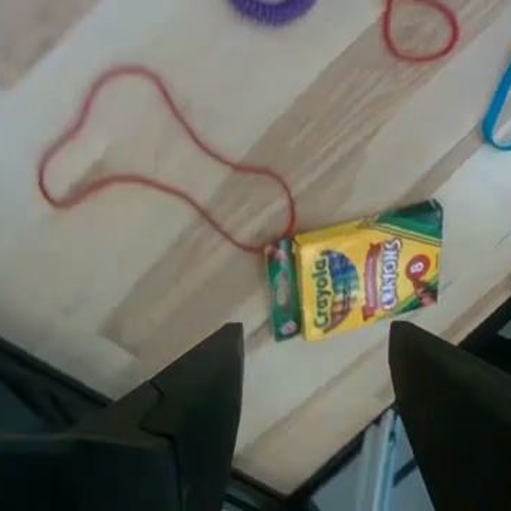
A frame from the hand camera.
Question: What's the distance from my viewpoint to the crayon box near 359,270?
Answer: 27.8 cm.

